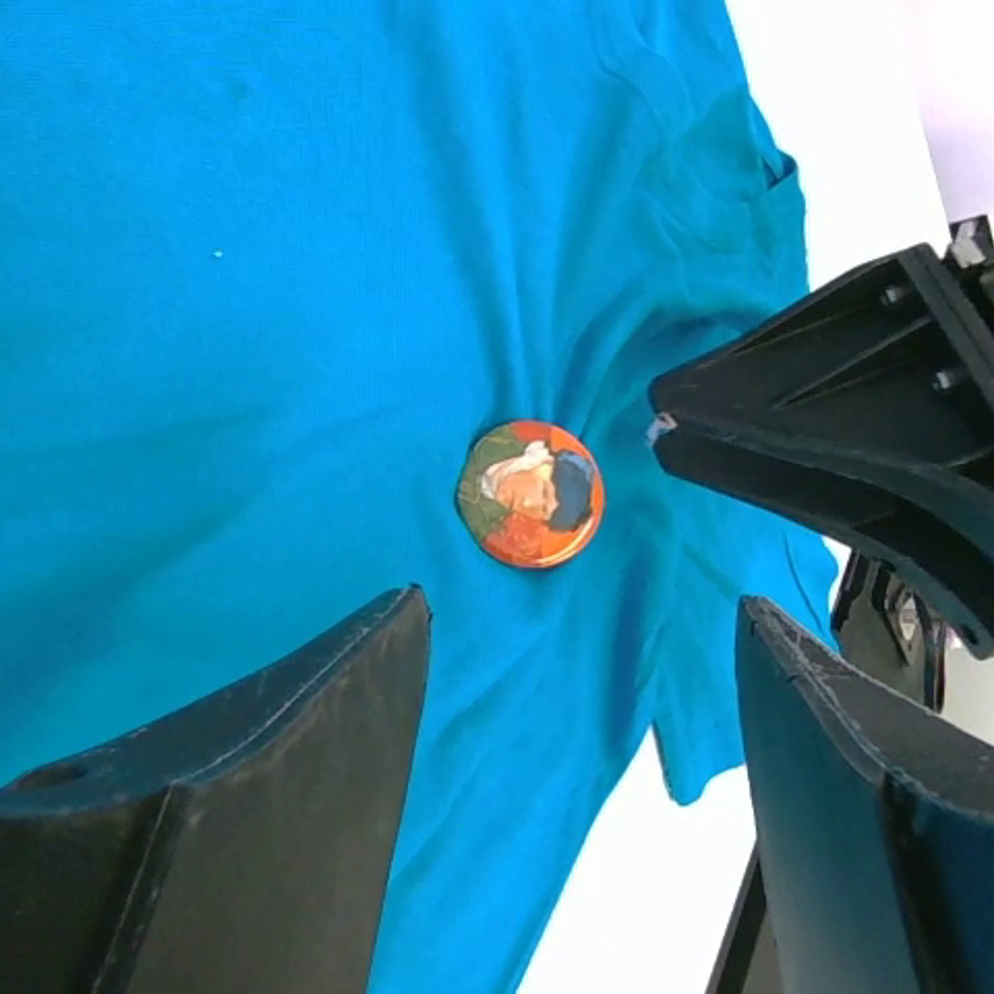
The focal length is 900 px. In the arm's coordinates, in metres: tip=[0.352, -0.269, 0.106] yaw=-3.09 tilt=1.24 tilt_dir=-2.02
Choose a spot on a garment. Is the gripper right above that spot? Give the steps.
Garment: pixel (179, 253)
Going straight down, the gripper lands at: (257, 601)
Error right in the picture ~ -0.023 m
Error up in the picture ~ 0.074 m
Picture right, in the arm's axes = (cos(yaw), sin(yaw)) = (cos(-3.09), sin(-3.09)) = (-0.999, -0.052)
Picture up, in the arm's axes = (-sin(yaw), cos(yaw)) = (0.052, -0.999)
Move = error right * picture right + error up * picture up = -0.023 * (-0.999, -0.052) + 0.074 * (0.052, -0.999) = (0.027, -0.073) m
Goal = tip + move = (0.352, -0.269) + (0.027, -0.073) = (0.379, -0.342) m
Distance to move = sqrt(0.027**2 + (-0.073)**2) = 0.078 m
Lined up (within 0.02 m)? 0.078 >= 0.02, so no
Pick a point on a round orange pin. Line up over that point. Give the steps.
Round orange pin: pixel (533, 477)
Going straight down, the gripper lands at: (257, 601)
Error right in the picture ~ 0.079 m
Error up in the picture ~ 0.036 m
Picture right, in the arm's axes = (cos(yaw), sin(yaw)) = (cos(-3.09), sin(-3.09)) = (-0.999, -0.052)
Picture up, in the arm's axes = (-sin(yaw), cos(yaw)) = (0.052, -0.999)
Move = error right * picture right + error up * picture up = 0.079 * (-0.999, -0.052) + 0.036 * (0.052, -0.999) = (-0.077, -0.040) m
Goal = tip + move = (0.352, -0.269) + (-0.077, -0.040) = (0.275, -0.309) m
Distance to move = sqrt((-0.077)**2 + (-0.040)**2) = 0.087 m
Lined up already (within 0.02 m)? 0.087 >= 0.02, so no
